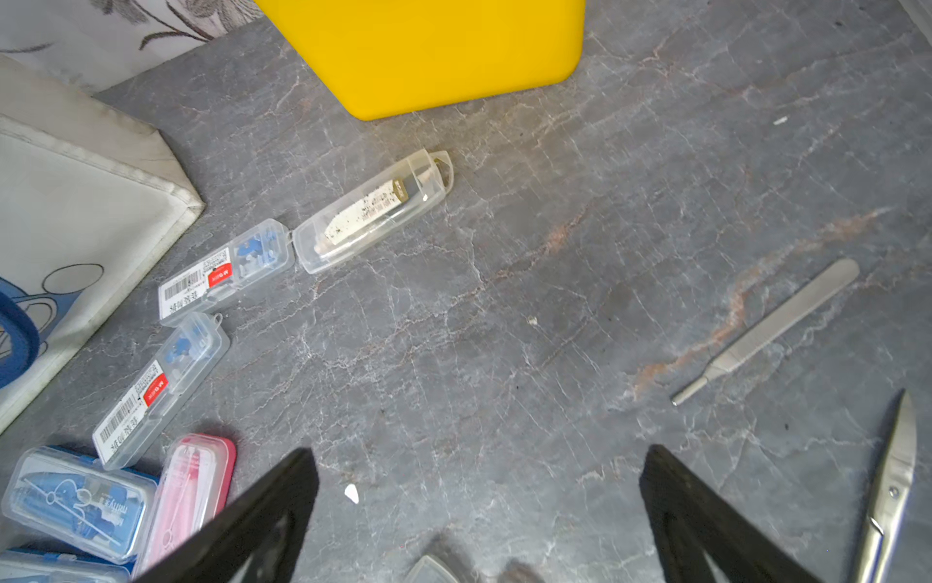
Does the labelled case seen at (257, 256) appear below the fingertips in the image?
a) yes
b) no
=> b
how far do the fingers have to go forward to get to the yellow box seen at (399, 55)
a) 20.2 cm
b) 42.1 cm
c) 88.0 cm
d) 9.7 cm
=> a
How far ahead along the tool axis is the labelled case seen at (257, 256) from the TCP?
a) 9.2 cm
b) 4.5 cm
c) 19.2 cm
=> c
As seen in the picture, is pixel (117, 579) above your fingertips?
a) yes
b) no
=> b
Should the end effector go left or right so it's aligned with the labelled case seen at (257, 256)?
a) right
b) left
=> b
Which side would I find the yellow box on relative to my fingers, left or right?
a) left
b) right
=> a
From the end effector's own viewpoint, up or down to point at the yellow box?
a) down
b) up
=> b
